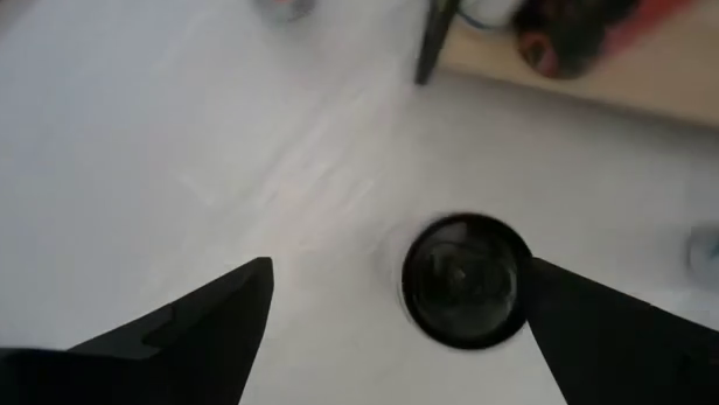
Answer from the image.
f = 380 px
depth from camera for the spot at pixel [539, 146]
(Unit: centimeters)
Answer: 31.4
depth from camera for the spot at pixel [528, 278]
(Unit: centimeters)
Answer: 10.1
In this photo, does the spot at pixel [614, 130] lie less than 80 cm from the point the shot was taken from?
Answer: yes
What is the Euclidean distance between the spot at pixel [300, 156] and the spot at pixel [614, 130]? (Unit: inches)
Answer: 10.4
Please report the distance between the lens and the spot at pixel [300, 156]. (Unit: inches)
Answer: 12.1
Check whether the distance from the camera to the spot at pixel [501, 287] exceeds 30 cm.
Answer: no
